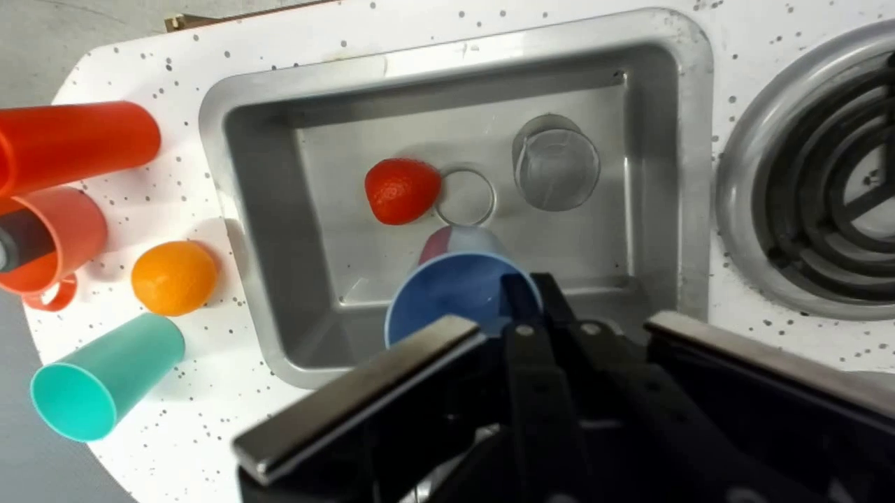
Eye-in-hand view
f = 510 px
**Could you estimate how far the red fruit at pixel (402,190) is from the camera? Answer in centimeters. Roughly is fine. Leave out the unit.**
30

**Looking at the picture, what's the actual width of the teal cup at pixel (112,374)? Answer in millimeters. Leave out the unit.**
44

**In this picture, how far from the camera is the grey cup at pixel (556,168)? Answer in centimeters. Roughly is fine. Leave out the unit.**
25

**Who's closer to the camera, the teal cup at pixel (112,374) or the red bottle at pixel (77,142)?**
red bottle

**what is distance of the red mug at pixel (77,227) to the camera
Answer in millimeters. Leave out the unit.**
280

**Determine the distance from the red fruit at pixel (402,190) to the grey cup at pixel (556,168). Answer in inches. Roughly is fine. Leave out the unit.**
4

